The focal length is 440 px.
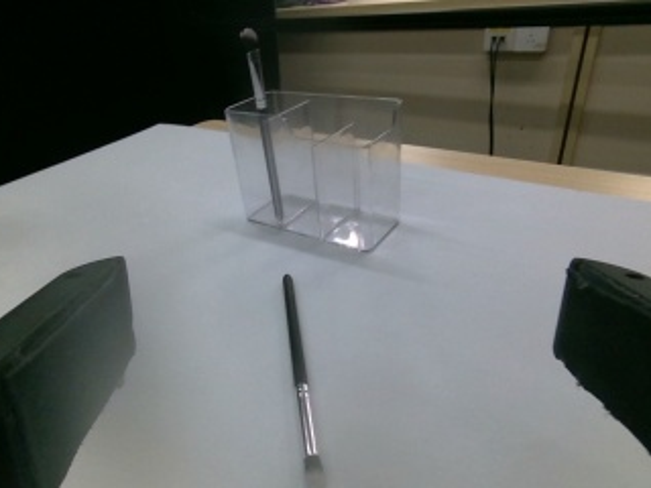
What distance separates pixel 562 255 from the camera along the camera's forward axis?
0.314 meters

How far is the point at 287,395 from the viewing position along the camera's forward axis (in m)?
0.230

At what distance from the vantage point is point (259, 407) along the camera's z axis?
224 mm

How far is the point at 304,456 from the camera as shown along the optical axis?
0.657 ft

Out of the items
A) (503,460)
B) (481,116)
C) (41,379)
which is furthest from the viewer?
(481,116)

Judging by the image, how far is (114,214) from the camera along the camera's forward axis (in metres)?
0.430

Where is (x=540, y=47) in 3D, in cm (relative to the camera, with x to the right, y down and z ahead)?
(60.7, -55.7, 127.7)

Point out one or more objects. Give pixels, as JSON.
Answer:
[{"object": "clear plastic organiser", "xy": [320, 173]}]

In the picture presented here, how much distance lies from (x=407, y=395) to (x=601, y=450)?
0.083m

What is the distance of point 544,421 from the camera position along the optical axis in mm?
207

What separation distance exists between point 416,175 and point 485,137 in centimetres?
116.4

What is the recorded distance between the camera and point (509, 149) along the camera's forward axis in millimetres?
1471

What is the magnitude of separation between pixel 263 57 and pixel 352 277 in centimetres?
124.8

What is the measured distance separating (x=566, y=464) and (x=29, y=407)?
8.07 inches

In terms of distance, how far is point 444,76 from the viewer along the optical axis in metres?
1.450

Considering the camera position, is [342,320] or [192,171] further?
[192,171]

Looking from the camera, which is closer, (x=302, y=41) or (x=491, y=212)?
(x=491, y=212)

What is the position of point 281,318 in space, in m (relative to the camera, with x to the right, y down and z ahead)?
(-0.028, 0.047, 0.282)
